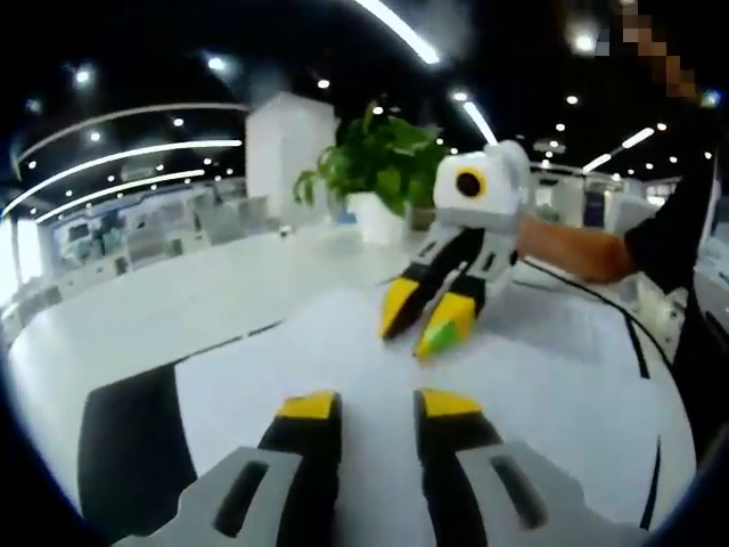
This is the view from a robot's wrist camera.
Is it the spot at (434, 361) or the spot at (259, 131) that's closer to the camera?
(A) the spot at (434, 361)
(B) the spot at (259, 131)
A
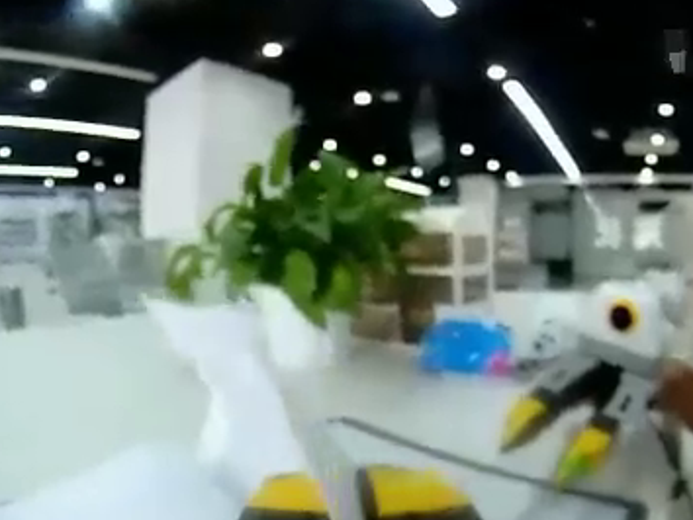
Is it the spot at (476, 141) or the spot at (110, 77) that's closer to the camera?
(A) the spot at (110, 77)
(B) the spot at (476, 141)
A
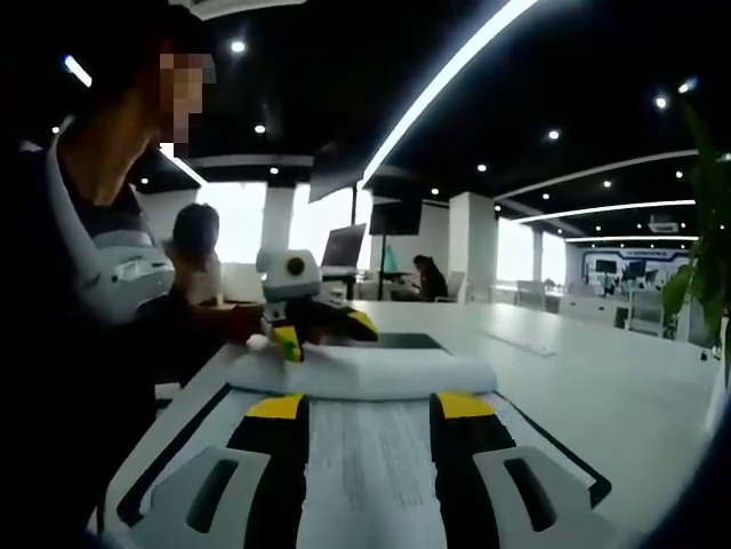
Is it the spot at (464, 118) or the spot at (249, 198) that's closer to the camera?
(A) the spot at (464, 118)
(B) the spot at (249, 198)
A
